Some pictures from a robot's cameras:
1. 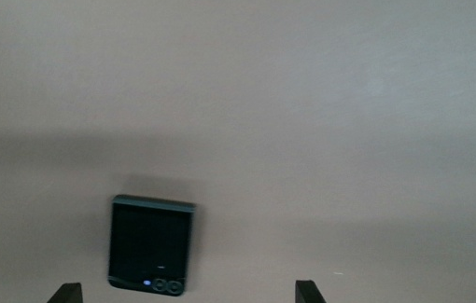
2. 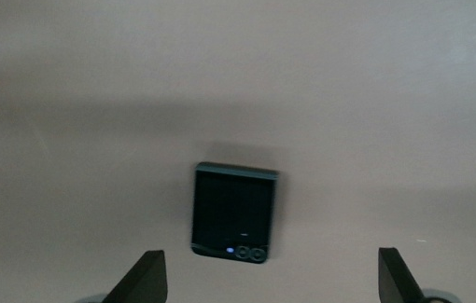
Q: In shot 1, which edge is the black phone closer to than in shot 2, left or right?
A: left
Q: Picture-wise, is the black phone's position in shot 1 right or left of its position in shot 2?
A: left
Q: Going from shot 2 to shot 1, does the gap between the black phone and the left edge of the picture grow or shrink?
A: shrink
